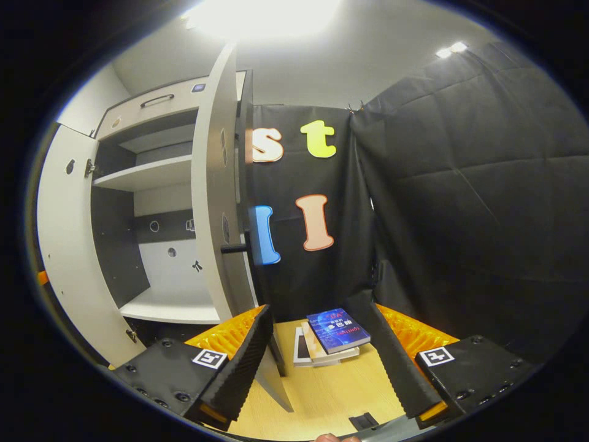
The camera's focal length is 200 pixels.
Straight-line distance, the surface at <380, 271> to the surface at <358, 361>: 23 in.
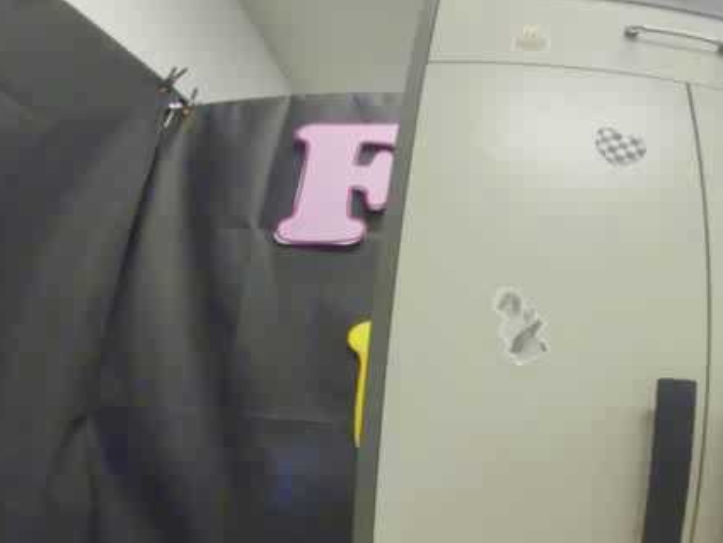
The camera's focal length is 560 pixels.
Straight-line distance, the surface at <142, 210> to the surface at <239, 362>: 19 in.
